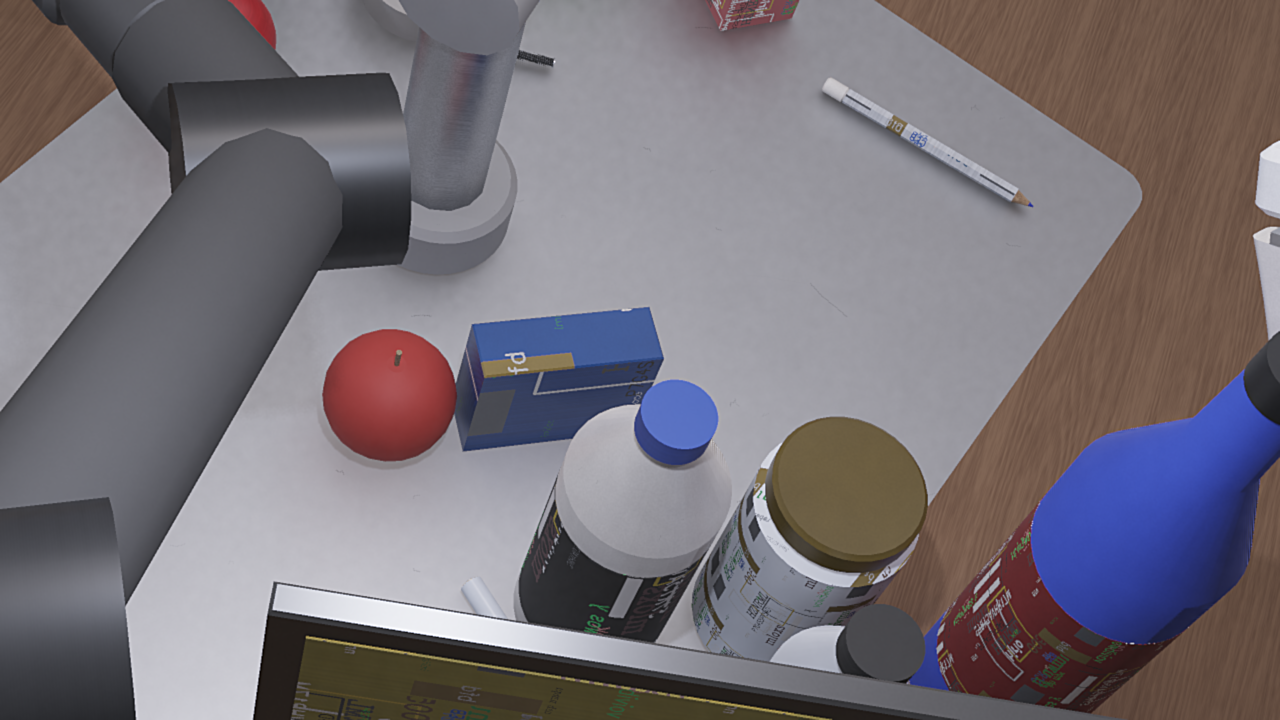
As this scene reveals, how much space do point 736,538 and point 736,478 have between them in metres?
0.12

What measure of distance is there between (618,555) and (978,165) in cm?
39.6

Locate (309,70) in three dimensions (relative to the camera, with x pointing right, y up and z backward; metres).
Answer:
(-0.170, 0.149, -1.010)

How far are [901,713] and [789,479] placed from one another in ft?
1.16

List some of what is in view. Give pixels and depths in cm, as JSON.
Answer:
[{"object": "jar", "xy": [811, 538], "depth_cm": 77.8}, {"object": "pencil", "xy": [924, 142], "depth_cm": 106.6}]

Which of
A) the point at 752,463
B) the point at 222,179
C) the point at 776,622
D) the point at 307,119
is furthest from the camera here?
the point at 752,463

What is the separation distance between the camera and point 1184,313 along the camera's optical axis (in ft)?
3.46

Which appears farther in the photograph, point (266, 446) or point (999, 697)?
point (266, 446)

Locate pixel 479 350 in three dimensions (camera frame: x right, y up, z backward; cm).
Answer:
(-7.1, 0.4, -86.4)

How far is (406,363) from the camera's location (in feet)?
2.85

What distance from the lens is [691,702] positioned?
440mm

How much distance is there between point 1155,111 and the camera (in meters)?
1.13

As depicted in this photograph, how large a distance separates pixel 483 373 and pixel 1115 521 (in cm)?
28.2

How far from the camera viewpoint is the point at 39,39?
3.230 feet

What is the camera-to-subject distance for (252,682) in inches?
32.97

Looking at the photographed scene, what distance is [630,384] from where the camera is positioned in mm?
897

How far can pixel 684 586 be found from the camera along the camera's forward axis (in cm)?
81.6

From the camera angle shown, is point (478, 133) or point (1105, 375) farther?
point (1105, 375)
